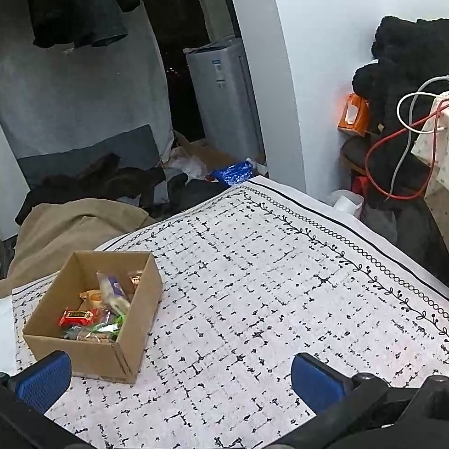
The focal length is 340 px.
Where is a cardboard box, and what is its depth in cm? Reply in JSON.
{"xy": [115, 361], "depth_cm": 43.3}
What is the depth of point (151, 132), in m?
2.104
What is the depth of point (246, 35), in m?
0.951
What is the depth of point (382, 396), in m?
0.075
